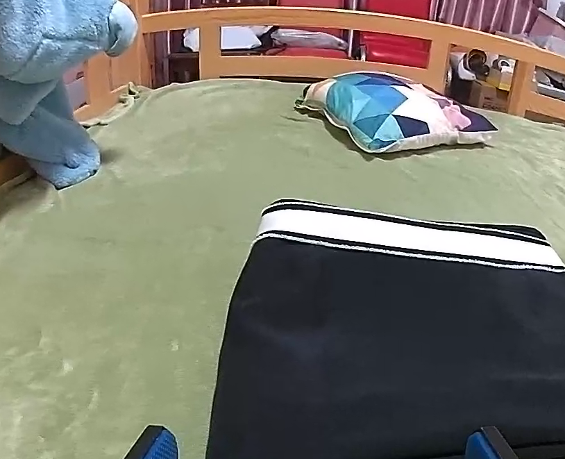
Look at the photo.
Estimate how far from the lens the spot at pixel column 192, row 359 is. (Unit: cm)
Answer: about 33.8 cm
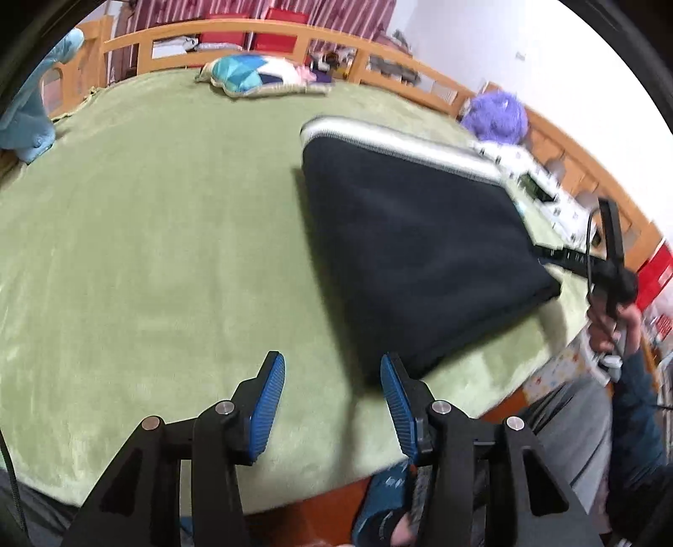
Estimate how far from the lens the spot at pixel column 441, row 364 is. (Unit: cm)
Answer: about 20.3 cm
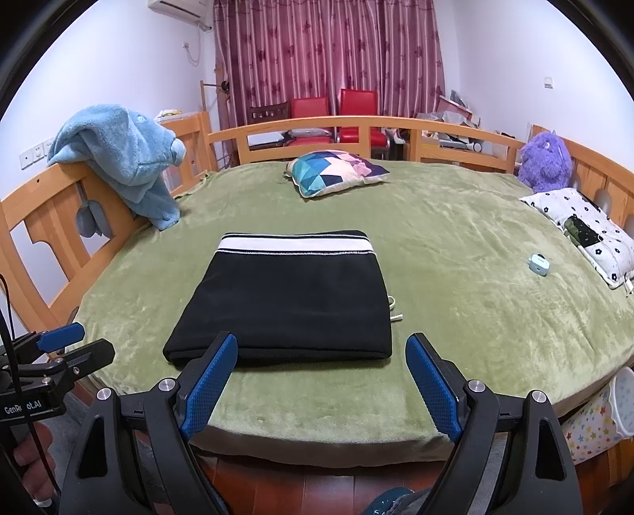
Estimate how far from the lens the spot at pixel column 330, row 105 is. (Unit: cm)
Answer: about 201.3 cm
